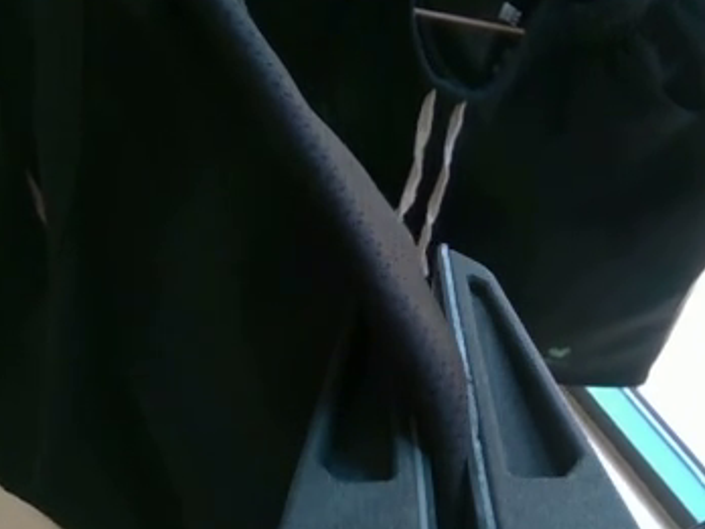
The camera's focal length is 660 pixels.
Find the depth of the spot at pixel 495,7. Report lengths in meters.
0.45 m
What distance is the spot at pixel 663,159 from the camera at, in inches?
21 in
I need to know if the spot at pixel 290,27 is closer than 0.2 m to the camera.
No
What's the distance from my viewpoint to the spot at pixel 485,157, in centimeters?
54 cm
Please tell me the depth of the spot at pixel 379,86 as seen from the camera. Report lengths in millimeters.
483 mm
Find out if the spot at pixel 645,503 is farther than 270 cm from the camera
No
